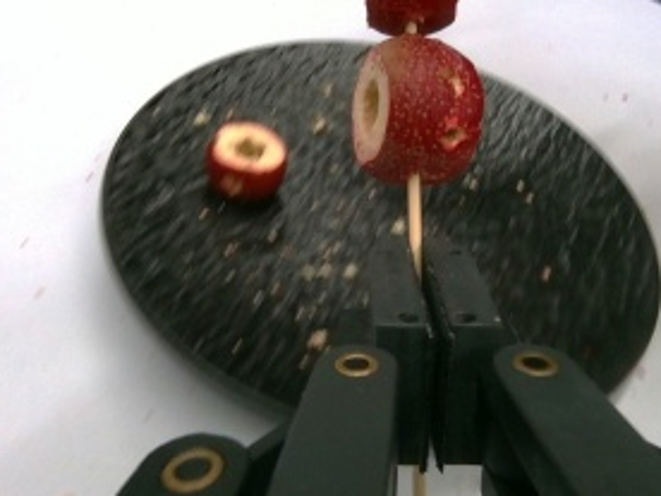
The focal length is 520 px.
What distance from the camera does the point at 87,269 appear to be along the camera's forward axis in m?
0.182

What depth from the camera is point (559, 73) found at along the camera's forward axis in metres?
0.326

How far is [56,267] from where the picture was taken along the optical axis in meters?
0.181

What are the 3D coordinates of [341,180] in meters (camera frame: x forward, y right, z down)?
(0.216, 0.005, -0.028)

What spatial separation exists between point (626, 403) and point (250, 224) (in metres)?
0.146

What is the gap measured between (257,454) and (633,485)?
43 mm

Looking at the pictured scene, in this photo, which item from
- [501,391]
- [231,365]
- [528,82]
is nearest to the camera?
[501,391]

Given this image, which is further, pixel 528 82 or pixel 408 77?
pixel 528 82

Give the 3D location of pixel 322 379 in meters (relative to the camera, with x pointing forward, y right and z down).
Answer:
(0.069, -0.001, 0.017)

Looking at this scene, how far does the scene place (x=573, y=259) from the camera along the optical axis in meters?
0.195

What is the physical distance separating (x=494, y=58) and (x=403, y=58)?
0.279 m

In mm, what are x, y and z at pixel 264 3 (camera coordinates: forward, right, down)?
(330, -41, -154)

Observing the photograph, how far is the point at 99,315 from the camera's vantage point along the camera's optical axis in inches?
6.74

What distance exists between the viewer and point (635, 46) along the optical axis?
0.371 metres

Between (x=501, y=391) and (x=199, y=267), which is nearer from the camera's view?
(x=501, y=391)

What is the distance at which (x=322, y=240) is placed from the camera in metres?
0.191

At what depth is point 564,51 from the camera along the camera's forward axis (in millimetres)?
348

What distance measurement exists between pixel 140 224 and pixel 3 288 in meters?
0.049

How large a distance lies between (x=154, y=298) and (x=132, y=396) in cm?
3.0

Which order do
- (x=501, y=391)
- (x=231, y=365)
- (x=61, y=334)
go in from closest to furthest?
(x=501, y=391), (x=231, y=365), (x=61, y=334)

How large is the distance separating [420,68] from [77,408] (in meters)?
0.133

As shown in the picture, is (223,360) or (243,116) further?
(243,116)

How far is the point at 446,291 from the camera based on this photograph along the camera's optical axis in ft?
0.266
